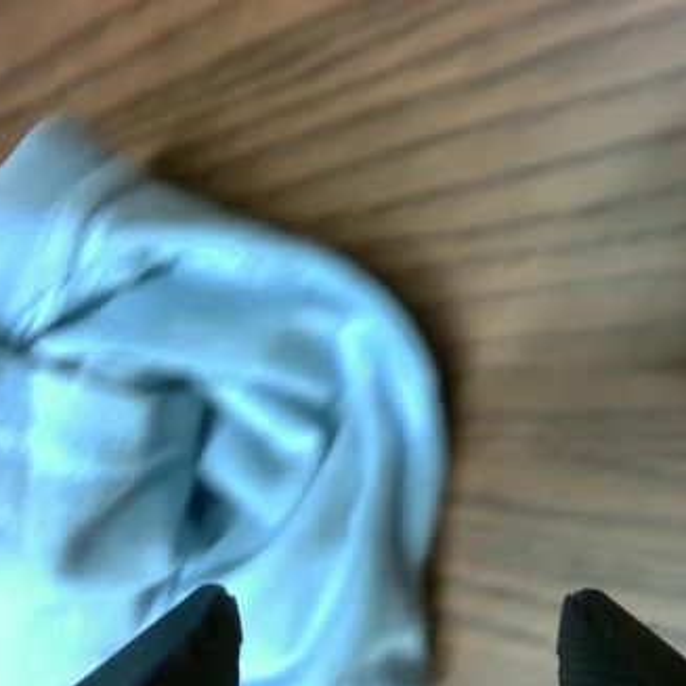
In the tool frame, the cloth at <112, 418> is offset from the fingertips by 6 centimeters left, 1 centimeter up and 5 centimeters forward.
